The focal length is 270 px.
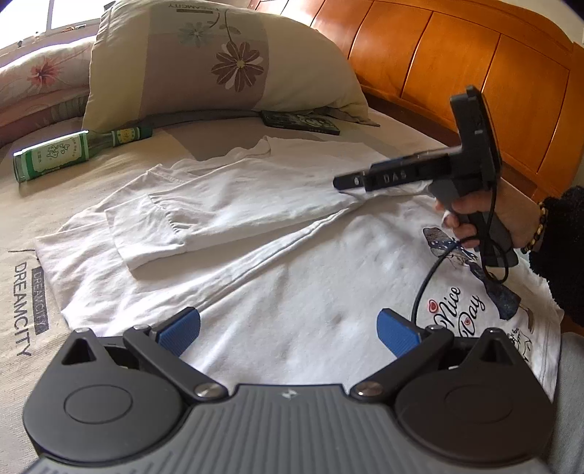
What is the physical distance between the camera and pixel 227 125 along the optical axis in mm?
453

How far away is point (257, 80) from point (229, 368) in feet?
1.641

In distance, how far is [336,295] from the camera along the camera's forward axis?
203 mm

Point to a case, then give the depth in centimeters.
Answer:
[299, 122], 50.8 centimeters

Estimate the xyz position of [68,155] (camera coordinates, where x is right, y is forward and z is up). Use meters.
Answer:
(-0.320, 0.281, 0.132)

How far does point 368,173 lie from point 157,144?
312 mm

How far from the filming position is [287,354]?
162 mm

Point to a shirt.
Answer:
(277, 292)

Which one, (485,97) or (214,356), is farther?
(485,97)

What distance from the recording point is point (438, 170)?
211mm

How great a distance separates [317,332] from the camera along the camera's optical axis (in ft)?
0.580

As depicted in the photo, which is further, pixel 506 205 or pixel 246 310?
pixel 506 205

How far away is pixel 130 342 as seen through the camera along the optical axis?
0.254 feet

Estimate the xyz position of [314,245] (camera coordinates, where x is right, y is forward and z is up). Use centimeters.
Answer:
(2.2, 23.9, 0.0)

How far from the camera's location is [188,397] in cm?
5.8

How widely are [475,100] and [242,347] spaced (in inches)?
10.12

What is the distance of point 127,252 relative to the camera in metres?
0.190

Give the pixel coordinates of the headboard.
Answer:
[475, 73]

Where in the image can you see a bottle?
[62,155]

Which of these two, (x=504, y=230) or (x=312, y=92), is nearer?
(x=504, y=230)

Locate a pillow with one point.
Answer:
[219, 62]

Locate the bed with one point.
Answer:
(22,219)

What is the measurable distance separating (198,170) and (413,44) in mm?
878
